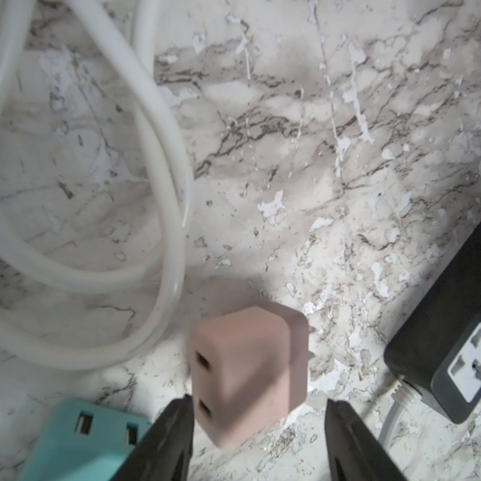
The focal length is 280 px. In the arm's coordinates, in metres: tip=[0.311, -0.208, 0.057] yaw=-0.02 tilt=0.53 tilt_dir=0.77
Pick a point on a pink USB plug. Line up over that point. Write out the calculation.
Pink USB plug: pixel (249, 347)
Spot straight below the gripper: (249, 400)
Error right in the image ~ 0.000 m
Error up in the image ~ 0.019 m
Image right, in the arm's axes = (cos(yaw), sin(yaw)) = (cos(-0.02), sin(-0.02)) = (1.000, -0.020)
Image up, in the arm's axes = (-sin(yaw), cos(yaw)) = (0.020, 1.000)
Move = error right * image right + error up * image up = 0.000 * (1.000, -0.020) + 0.019 * (0.020, 1.000) = (0.000, 0.019) m
Target = tip + move = (0.311, -0.208) + (0.000, 0.019) = (0.311, -0.189) m
Length of the move = sqrt(0.000**2 + 0.019**2) = 0.019 m
Already lined up (within 0.02 m)? 0.019 < 0.02, so yes
